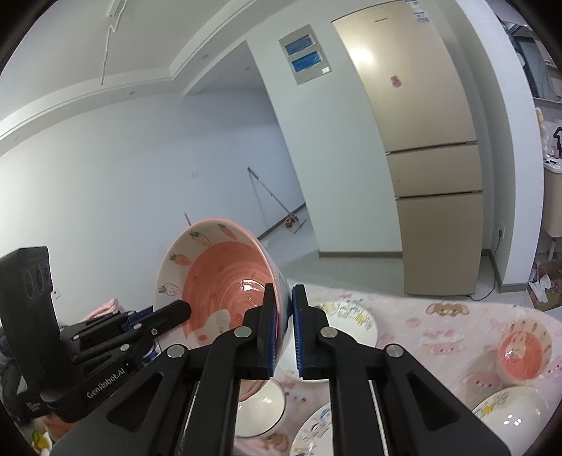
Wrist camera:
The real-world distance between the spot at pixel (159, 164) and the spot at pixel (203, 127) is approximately 0.8m.
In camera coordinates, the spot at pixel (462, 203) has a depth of 0.8m.
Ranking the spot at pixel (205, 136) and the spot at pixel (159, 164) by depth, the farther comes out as the spot at pixel (205, 136).
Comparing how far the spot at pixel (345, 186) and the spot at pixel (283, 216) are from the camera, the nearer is the spot at pixel (345, 186).
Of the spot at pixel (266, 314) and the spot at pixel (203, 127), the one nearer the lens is the spot at pixel (266, 314).
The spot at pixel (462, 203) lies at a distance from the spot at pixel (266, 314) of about 1.2m.
